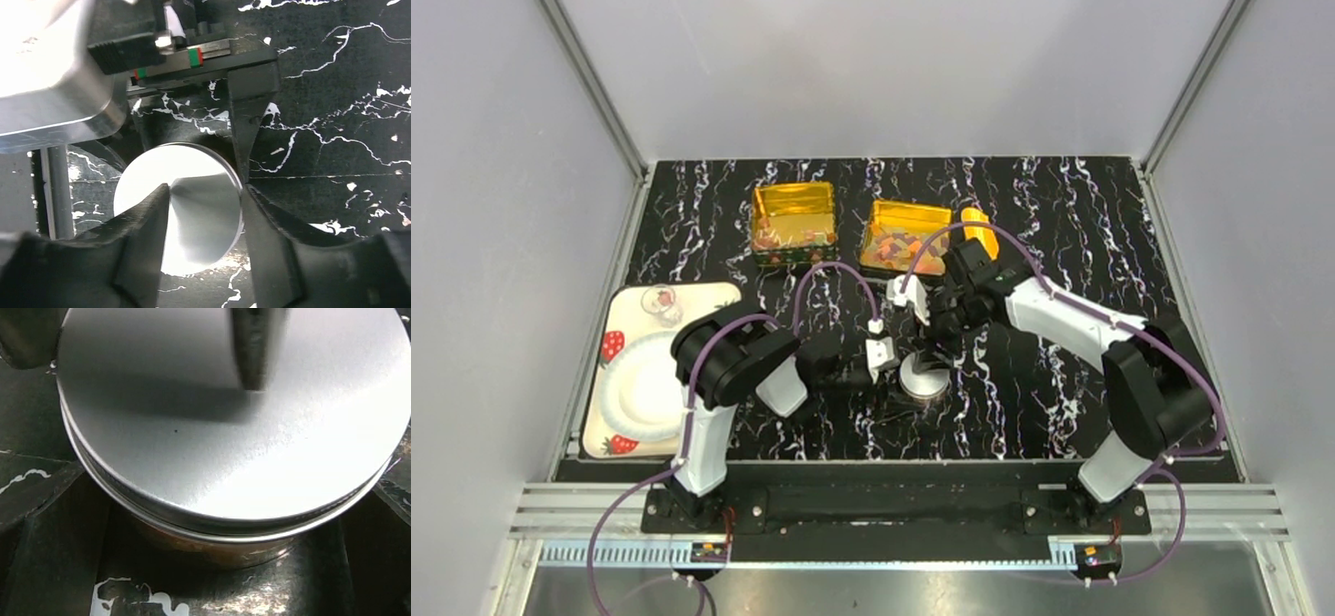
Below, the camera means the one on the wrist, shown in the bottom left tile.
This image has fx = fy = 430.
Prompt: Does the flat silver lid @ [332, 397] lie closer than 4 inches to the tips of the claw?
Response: yes

